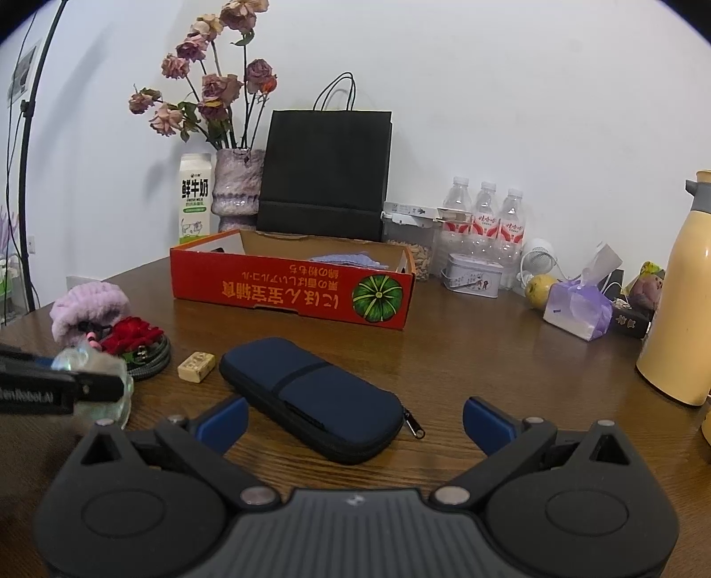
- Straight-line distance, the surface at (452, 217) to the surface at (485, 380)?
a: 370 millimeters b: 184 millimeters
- a: 370 millimeters
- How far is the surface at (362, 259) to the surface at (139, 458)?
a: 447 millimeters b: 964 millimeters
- a: 447 millimeters
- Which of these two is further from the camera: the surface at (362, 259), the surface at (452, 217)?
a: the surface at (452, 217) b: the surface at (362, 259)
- a: the surface at (452, 217)
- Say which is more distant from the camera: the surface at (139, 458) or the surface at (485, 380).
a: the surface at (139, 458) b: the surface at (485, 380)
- b: the surface at (485, 380)
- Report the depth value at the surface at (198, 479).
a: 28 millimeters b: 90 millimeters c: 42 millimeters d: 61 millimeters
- d: 61 millimeters
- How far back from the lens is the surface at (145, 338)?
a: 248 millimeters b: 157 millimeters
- a: 248 millimeters
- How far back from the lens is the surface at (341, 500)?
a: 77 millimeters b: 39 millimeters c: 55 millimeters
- c: 55 millimeters
